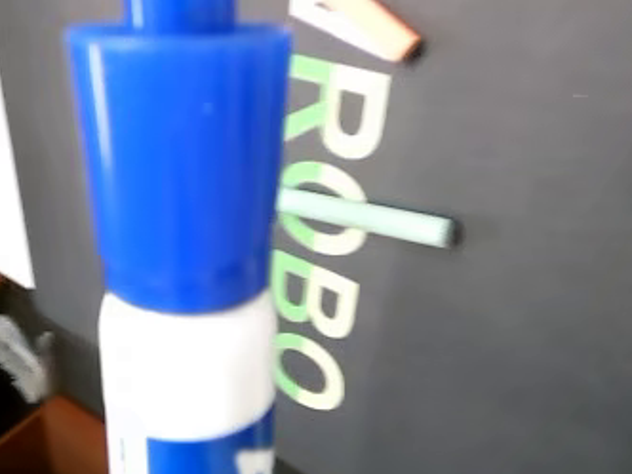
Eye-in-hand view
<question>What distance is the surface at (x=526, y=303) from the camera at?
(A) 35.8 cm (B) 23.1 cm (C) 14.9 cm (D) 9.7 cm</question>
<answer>B</answer>
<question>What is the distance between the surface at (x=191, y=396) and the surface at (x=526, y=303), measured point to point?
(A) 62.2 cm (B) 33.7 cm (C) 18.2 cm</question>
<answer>C</answer>
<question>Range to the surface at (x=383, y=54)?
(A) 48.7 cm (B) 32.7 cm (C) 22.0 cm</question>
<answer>C</answer>
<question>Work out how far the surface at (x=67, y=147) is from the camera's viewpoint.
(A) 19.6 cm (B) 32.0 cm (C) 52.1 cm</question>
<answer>B</answer>
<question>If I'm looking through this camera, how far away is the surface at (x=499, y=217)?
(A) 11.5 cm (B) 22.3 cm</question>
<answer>B</answer>
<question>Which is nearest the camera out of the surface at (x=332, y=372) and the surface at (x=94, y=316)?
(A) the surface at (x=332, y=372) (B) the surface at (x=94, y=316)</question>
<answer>A</answer>
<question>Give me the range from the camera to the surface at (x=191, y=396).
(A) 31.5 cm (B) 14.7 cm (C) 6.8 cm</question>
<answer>C</answer>
